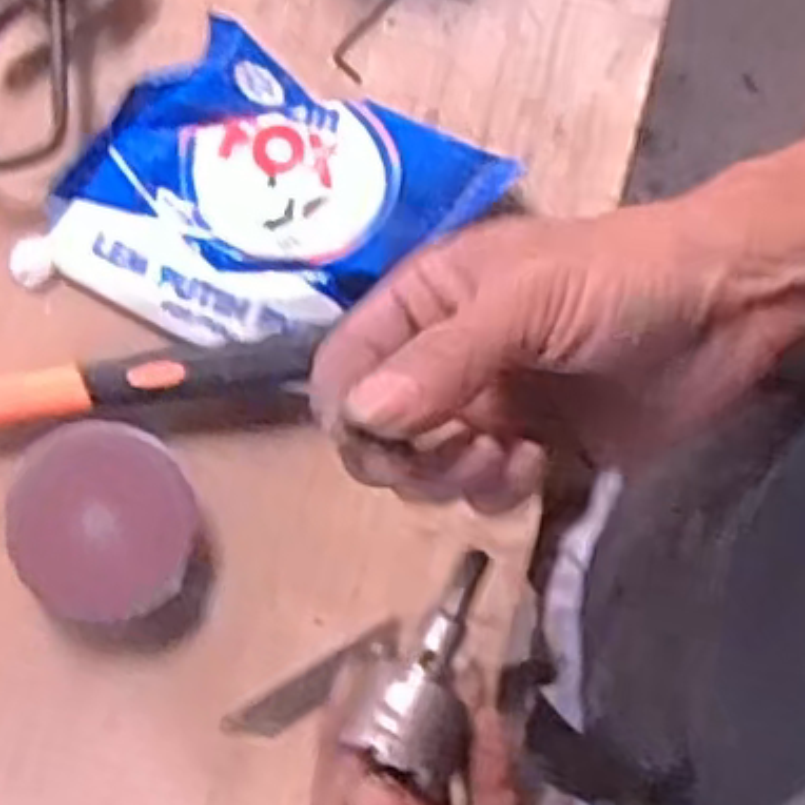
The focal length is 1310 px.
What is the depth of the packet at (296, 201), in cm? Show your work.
Endpoints: (12, 275), (519, 166)
Actual size ≈ 23.3 cm
Apparent size = √((519 − 12)² + (275 − 166)²) = 519 px
Distance = focal length × actual size / apparent size = 1310 × 23.3 / 519 = 58.8 cm
